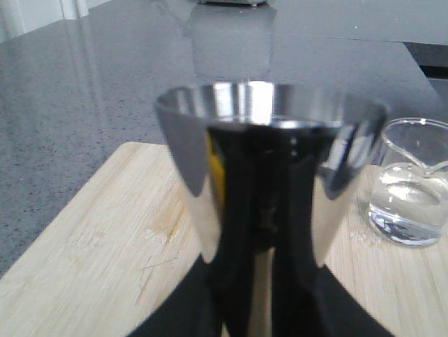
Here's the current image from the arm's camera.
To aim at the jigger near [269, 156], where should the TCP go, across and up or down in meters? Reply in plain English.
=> 0.001 m to the right and 0.050 m up, then it's aligned.
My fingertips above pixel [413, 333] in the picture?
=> Yes.
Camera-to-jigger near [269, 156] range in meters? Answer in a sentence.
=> The camera is 0.062 m from the jigger near [269, 156].
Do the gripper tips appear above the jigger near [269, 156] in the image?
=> No.
